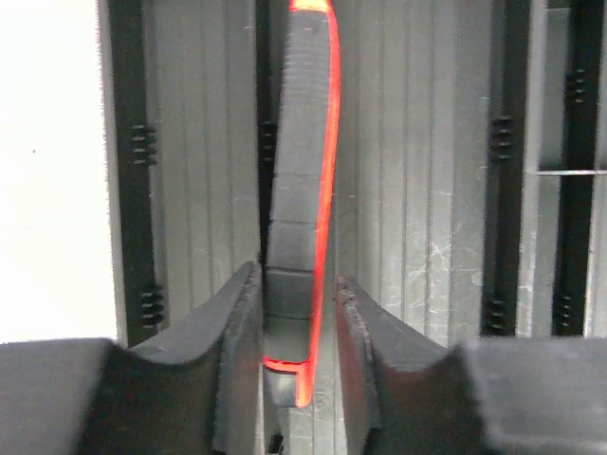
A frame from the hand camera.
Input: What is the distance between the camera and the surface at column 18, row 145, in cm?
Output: I'd say 35.4 cm.
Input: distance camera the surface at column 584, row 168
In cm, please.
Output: Roughly 17.8 cm from the viewpoint.
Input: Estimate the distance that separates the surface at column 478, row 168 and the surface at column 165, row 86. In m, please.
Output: Close to 0.144 m.
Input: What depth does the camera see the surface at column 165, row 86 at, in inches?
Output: Maybe 6.8 in.
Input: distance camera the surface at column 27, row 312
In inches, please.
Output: Around 14.7 in.
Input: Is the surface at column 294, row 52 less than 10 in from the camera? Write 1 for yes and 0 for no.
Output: 1
